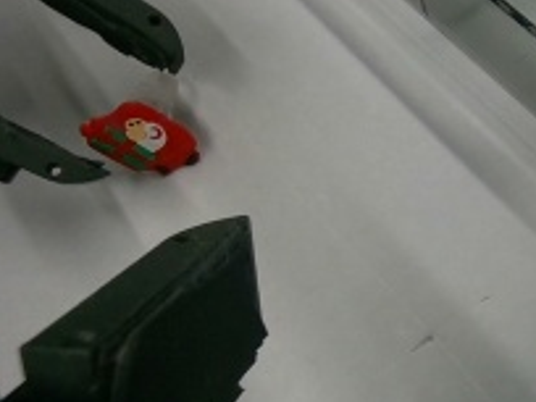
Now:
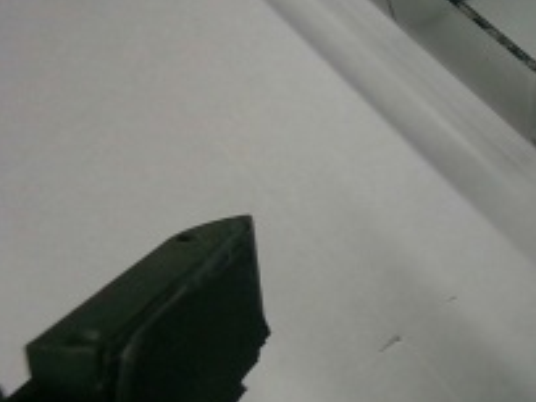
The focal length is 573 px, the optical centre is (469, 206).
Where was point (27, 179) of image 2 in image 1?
hidden
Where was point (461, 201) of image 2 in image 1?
[493, 199]
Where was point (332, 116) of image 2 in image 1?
[363, 113]
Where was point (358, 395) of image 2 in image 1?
[390, 394]
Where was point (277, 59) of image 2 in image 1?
[307, 55]
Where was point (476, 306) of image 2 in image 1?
[509, 306]
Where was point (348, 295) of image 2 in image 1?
[379, 294]
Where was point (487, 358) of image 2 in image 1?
[520, 359]
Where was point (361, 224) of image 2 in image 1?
[392, 222]
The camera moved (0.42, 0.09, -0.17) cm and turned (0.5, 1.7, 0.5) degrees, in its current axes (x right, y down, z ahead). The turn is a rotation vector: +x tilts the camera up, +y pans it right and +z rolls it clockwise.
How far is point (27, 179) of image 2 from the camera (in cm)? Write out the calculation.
In image 1: hidden, so can't triangulate
Depth ~ 17.2 cm
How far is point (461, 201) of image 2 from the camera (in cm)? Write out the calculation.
In image 1: (493, 199)
Lens distortion: small
Without the rotation = (493, 199) rotated by (-0.5, -1.7, -0.5) degrees = (476, 204)
Disparity in x = 476 - 461 = 15 px
Pixels from centre = 476 - 469 = 7 px
Depth = (focal length * move right - pixels from centre * move ahead) / disparity = (573 * 0.42 - 7 * (-0.17)) / 15 = (240.66 - (-1.19)) / 15 = 241.85 / 15 = 16.1 cm
